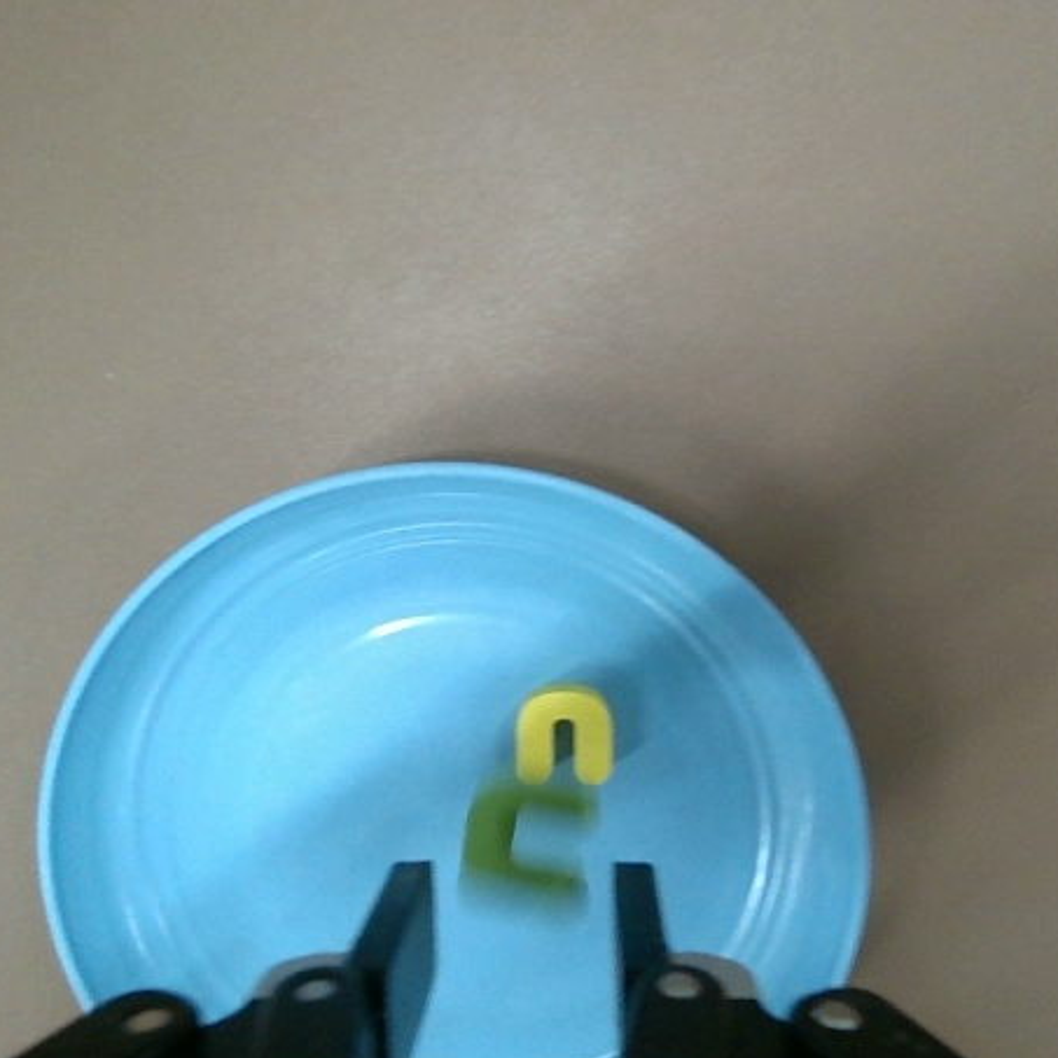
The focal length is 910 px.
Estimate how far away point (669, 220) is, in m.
0.21
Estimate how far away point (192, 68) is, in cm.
20.3
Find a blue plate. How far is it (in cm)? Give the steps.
Position in the image: (286, 722)
Edges: (88, 657), (859, 929)
Size in pixels = √((859 - 88)² + (929 - 657)²) = 818 px
Physical size ≈ 19.2 cm
Depth = focal length · physical size / size in pixels = 910 · 19.2 / 818 = 21.4 cm
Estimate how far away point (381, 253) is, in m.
0.21
